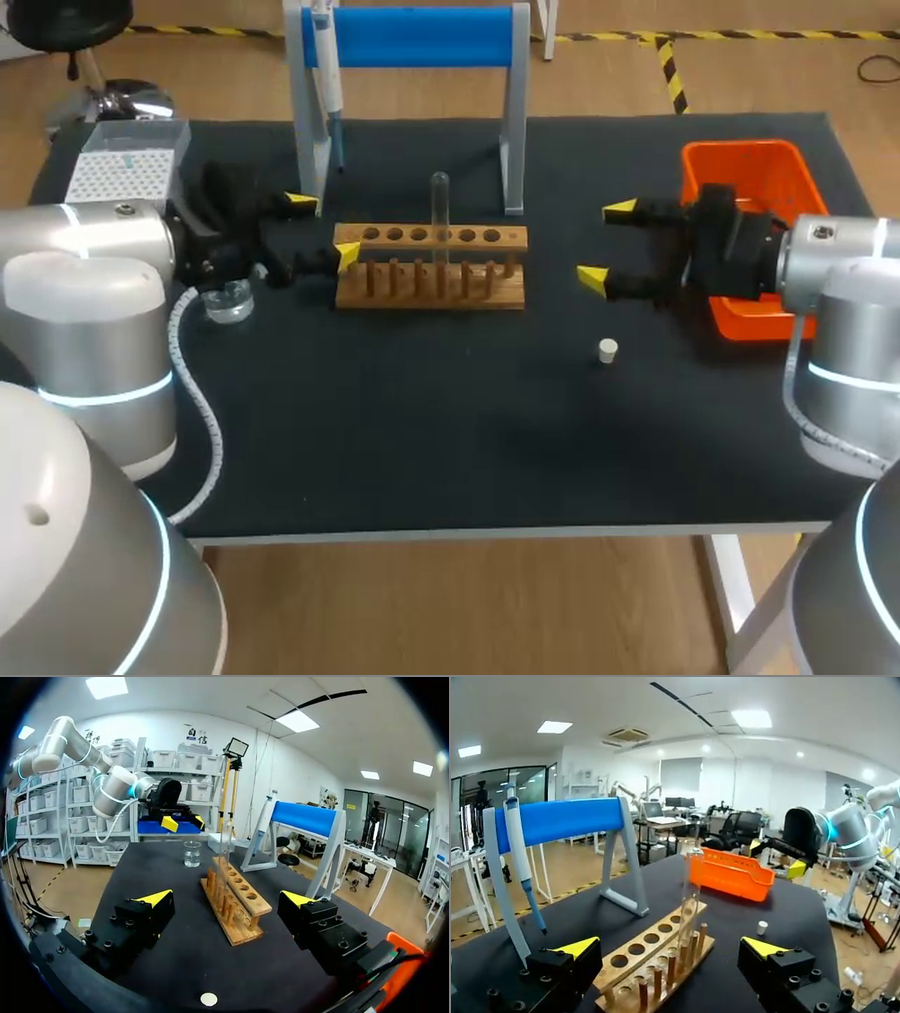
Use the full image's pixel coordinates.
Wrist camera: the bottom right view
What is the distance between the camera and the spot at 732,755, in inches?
approx. 186.8 in
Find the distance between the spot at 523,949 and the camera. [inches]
approx. 7.3 in
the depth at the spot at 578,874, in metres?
approx. 2.477 m
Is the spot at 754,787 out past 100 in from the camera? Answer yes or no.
yes
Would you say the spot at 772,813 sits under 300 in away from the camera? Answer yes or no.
yes
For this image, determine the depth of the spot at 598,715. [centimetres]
approx. 255.3 cm
